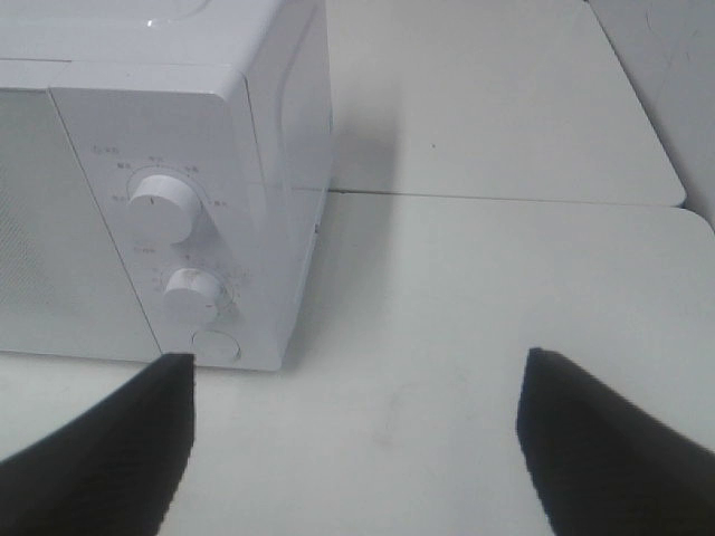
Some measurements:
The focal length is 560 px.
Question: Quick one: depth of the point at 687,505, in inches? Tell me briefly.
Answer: Looks like 2.6 inches.

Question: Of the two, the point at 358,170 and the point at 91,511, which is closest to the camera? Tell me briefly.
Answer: The point at 91,511, by the look of it.

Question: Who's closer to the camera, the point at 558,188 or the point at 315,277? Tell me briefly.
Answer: The point at 315,277 sits closer.

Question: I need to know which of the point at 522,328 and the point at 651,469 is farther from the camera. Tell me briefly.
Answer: That's the point at 522,328.

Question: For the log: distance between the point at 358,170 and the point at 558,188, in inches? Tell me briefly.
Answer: The distance is about 8.9 inches.

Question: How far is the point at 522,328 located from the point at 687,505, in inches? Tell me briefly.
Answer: About 17.0 inches apart.

